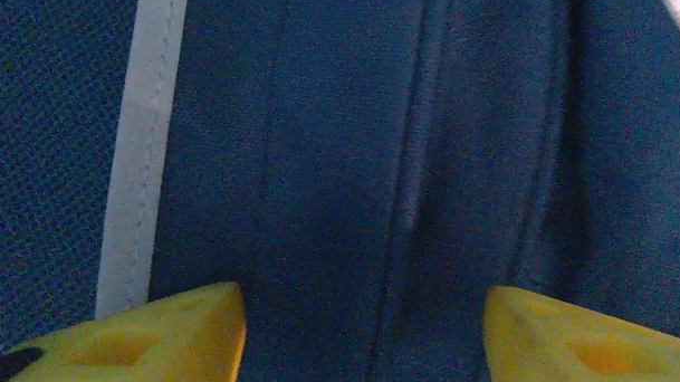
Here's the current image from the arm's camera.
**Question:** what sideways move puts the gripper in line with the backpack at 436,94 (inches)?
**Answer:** 0.6 in right, roughly.

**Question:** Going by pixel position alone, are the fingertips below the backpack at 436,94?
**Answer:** Yes.

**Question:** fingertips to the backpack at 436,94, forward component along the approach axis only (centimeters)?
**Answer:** 1.8 cm along the approach axis.

